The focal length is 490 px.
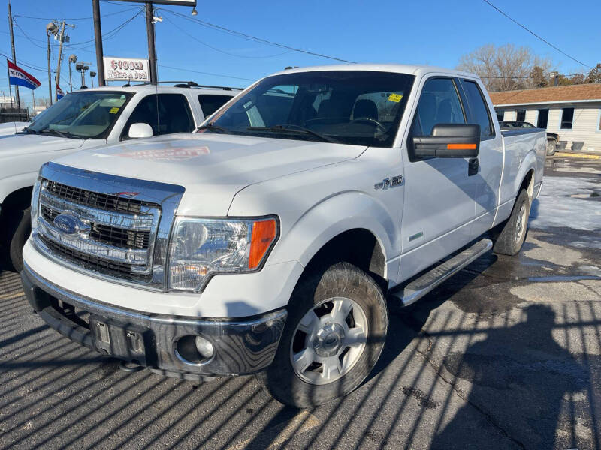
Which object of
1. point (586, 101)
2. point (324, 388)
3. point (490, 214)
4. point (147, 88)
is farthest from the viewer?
point (586, 101)

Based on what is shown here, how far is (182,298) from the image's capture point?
2.20m

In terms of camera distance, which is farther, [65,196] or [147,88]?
[147,88]

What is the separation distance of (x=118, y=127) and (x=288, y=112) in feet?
8.23

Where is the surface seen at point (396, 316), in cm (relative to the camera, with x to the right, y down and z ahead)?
(83, 80, 428)

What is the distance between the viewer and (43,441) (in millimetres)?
2570

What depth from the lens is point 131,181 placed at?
234 cm

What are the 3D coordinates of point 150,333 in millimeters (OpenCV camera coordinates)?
(-675, 489, 2215)

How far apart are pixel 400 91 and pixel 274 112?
98cm

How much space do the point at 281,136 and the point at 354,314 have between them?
1336 millimetres

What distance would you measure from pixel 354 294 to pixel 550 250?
483cm

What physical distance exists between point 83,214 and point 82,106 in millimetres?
3892

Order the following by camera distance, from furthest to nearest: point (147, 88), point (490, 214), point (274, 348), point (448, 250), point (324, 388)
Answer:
point (147, 88) → point (490, 214) → point (448, 250) → point (324, 388) → point (274, 348)

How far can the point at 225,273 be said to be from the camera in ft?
7.20

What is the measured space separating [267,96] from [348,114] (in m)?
0.88

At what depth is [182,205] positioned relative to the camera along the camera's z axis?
218 cm

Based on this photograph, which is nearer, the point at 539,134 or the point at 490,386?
the point at 490,386

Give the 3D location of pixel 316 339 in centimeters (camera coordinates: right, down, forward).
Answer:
(9, 63, 269)

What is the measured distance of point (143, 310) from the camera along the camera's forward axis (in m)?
2.23

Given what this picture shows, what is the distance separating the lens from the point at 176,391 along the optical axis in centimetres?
308

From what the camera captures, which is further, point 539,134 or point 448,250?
point 539,134

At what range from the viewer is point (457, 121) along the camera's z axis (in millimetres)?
4230

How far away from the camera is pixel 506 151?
4.99 metres
